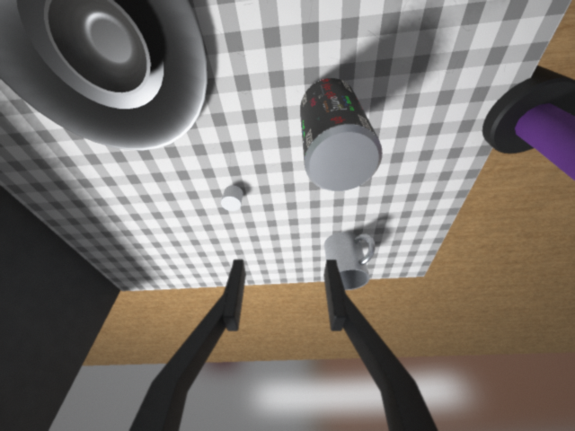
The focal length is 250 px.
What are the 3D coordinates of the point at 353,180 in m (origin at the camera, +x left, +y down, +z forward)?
(-0.059, -0.031, 0.224)

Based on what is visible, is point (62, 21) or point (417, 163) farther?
point (417, 163)

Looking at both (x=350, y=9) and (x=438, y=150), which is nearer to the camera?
(x=350, y=9)

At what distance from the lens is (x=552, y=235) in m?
1.910

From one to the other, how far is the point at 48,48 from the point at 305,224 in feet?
1.251

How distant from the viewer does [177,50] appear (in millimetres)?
249

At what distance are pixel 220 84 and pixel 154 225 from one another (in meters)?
0.285

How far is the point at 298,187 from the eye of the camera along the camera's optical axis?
0.384 m

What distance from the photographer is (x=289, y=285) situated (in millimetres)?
2447

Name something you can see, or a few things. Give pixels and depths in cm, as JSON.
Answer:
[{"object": "plate", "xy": [96, 109], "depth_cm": 29.4}, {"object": "can", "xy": [337, 137], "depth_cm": 19.5}, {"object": "bowl", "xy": [99, 44], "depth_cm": 24.8}, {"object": "cap", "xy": [232, 197], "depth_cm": 36.5}, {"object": "mug", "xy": [350, 257], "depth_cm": 41.7}]

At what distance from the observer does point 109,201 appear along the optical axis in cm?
40.6

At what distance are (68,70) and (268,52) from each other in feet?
0.704

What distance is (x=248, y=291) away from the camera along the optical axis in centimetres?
252.4

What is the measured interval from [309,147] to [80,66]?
246mm

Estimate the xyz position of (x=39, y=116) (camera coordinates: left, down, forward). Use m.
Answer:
(0.304, -0.122, 0.307)

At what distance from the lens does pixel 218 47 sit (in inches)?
10.07

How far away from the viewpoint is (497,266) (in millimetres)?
2201
